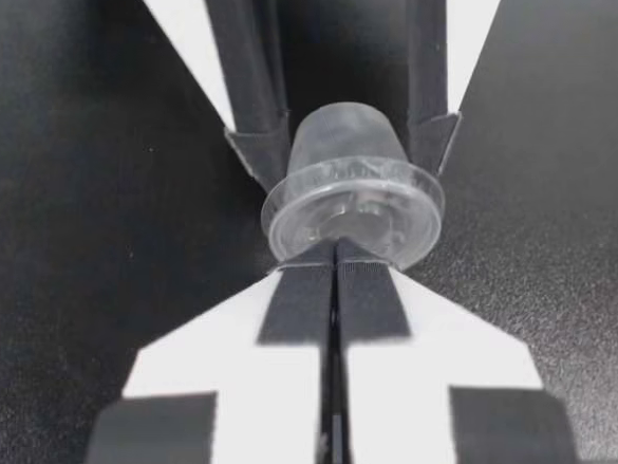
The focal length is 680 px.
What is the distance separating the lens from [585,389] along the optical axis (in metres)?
0.188

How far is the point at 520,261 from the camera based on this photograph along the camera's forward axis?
194 mm

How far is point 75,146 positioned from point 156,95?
0.026 meters

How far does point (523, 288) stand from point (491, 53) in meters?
0.075

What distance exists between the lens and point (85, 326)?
171 mm

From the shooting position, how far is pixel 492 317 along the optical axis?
189mm

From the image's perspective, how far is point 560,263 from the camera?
0.196 m

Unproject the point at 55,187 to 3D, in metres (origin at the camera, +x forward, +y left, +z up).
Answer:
(0.178, 0.066, 0.012)

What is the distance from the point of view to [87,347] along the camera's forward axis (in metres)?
0.170

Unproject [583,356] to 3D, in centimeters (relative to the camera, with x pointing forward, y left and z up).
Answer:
(19.1, -7.9, -3.6)

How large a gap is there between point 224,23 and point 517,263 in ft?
0.373

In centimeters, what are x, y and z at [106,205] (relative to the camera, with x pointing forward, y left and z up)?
(17.9, 5.3, 0.7)

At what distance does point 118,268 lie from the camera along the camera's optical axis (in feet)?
0.577

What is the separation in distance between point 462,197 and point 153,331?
0.094m

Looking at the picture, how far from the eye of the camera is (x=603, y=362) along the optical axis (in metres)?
0.191

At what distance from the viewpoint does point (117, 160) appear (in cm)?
18.2

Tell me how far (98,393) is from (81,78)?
0.084 m

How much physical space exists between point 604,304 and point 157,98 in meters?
0.142
